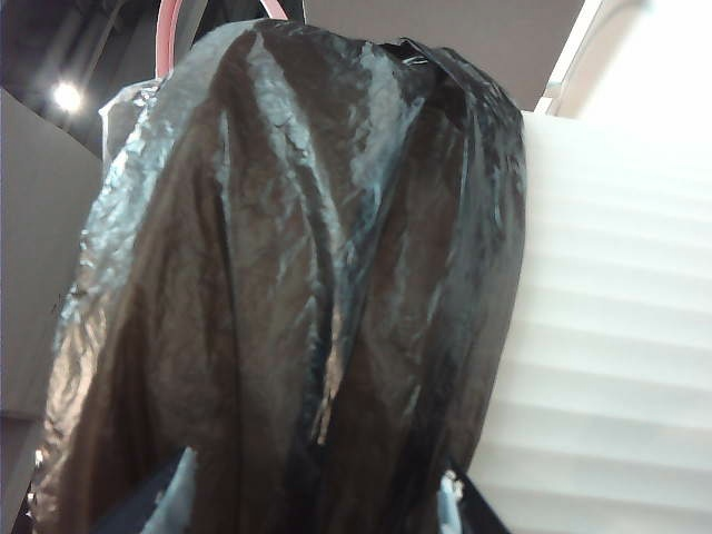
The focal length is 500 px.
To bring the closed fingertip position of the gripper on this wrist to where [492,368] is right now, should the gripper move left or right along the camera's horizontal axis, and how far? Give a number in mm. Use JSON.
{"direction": "right", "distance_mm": 37}

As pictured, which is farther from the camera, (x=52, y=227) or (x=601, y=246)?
(x=52, y=227)

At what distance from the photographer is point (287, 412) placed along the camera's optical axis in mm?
100

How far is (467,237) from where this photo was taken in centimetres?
11.4

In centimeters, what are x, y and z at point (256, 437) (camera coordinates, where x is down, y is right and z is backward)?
(3.4, -2.1, -10.0)

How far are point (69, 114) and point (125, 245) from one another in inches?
122.48

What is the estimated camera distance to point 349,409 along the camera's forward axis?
0.103m

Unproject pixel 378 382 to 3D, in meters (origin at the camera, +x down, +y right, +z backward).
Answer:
(0.024, 0.003, -0.103)

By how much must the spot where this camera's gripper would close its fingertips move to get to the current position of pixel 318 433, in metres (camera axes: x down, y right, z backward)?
(-0.004, 0.000, -0.005)

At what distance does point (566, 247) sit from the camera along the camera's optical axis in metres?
0.123

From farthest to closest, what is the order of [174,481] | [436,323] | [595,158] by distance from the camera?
[595,158] → [436,323] → [174,481]

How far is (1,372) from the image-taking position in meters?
2.244

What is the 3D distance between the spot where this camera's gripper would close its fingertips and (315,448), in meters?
0.005

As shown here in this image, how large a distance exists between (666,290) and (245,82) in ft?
0.365

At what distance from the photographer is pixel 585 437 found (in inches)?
4.37

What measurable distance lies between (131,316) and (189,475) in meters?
0.032

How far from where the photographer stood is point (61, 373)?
0.099 m

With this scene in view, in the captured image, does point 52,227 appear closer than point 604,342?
No

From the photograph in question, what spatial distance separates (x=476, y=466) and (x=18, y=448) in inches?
118.12

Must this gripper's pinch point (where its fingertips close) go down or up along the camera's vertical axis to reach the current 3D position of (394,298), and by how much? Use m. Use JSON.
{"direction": "up", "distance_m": 0.030}

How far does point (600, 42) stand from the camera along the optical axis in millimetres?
565

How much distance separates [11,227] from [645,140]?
2.699 m

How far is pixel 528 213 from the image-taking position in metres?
0.126

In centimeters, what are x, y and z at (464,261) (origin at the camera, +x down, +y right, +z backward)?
(-0.1, 2.3, -11.2)

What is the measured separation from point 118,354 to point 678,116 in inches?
16.43

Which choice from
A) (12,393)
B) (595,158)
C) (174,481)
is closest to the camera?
(174,481)

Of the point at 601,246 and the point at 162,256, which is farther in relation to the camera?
the point at 601,246
